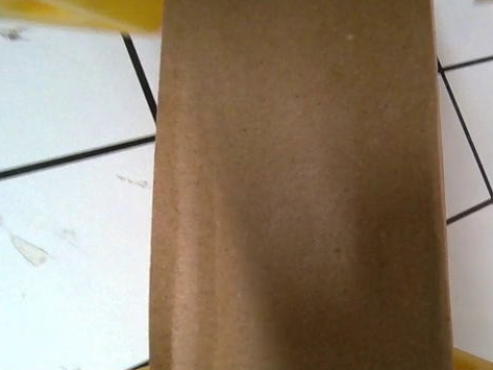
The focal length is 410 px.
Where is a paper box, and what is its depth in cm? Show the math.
Pixel: (294, 224)
Endpoints: (153, 212), (443, 212)
Size in pixels = 443 − 153 = 290 px
True size ≈ 4.3 cm
Depth = focal length × true size ÷ size in pixels = 410 × 4.3 ÷ 290 = 6.1 cm
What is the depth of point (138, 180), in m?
0.195
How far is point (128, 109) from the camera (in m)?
0.199
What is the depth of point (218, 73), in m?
0.066
